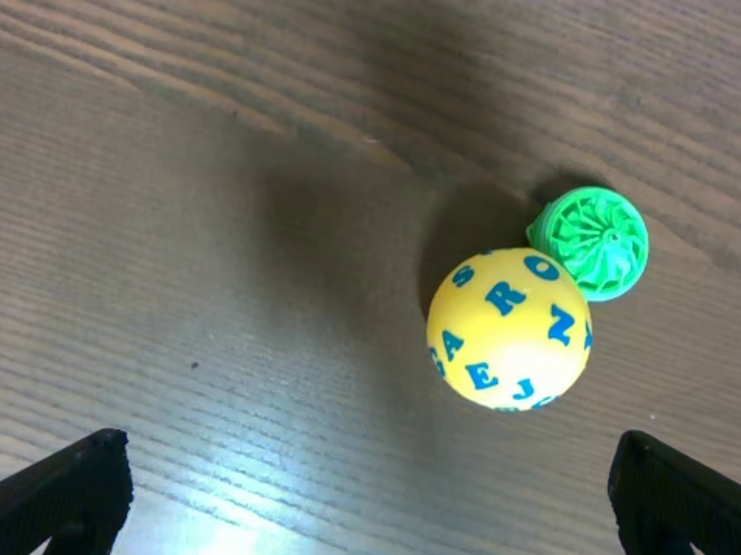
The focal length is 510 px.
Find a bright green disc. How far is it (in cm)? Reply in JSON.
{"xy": [588, 230], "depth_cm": 21.9}
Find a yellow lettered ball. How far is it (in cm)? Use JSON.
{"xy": [509, 312], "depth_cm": 18.1}
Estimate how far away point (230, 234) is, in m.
0.236
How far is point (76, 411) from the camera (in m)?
0.225
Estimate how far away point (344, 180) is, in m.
0.242
